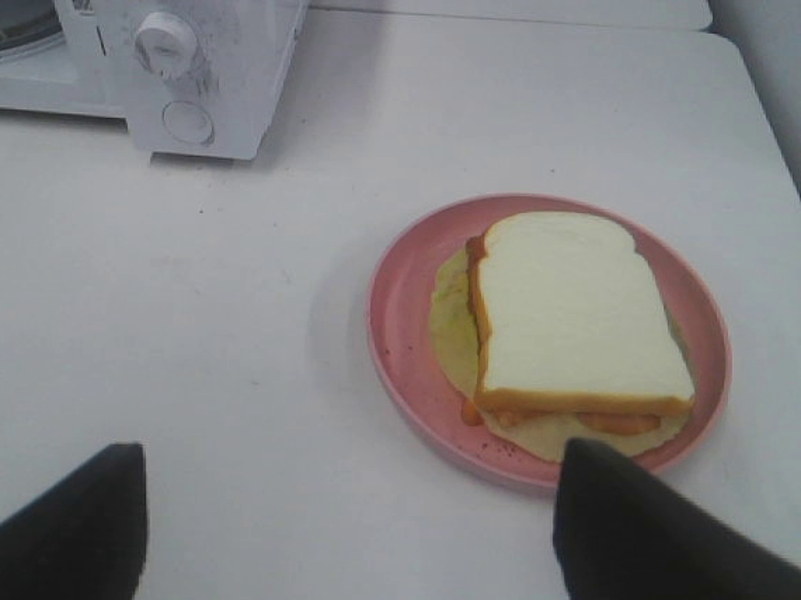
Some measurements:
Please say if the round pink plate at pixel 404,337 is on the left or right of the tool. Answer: right
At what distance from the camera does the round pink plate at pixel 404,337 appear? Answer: I'd estimate 43.2 centimeters.
